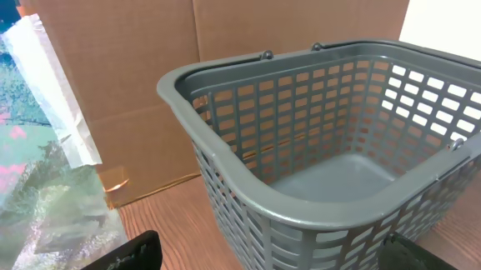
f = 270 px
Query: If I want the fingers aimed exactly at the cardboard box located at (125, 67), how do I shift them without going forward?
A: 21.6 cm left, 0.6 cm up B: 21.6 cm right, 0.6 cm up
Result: A
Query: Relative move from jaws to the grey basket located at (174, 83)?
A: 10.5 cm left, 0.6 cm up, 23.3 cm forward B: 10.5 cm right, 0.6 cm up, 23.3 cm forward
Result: A
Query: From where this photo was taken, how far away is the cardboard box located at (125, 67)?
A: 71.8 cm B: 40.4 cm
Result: B
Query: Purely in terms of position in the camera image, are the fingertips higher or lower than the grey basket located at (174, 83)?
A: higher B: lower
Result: B
